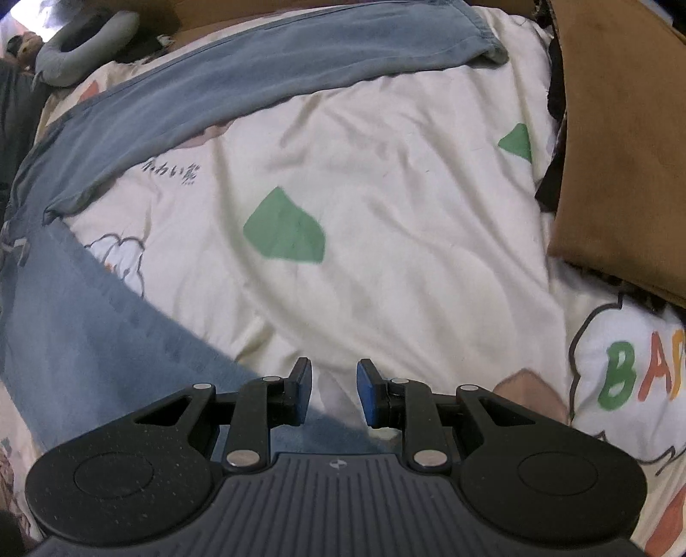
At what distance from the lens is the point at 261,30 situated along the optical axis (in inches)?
13.04

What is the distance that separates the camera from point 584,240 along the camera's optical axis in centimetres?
13.1

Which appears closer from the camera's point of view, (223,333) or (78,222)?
(223,333)

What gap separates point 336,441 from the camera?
0.573ft

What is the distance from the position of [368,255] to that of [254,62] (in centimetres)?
29.1

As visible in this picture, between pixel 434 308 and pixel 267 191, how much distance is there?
157 mm

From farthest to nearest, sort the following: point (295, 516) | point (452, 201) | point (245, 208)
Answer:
1. point (245, 208)
2. point (452, 201)
3. point (295, 516)

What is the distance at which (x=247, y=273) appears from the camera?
20.3 cm

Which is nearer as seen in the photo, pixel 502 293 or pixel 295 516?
pixel 295 516

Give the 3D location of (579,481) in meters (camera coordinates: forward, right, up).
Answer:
(0.041, 0.046, -0.037)

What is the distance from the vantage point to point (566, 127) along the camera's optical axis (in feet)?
0.441

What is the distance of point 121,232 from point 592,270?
0.421 meters

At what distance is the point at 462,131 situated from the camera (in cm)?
21.0

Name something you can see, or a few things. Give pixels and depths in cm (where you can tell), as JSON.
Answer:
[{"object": "cream printed bedsheet", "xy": [386, 214], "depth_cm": 20.9}, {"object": "brown garment", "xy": [621, 142]}]

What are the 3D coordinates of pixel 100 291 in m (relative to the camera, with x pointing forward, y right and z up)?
(0.250, -0.240, 0.001)

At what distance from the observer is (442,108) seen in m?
0.224

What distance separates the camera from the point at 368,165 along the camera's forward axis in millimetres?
224

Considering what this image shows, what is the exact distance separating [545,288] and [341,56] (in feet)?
0.955
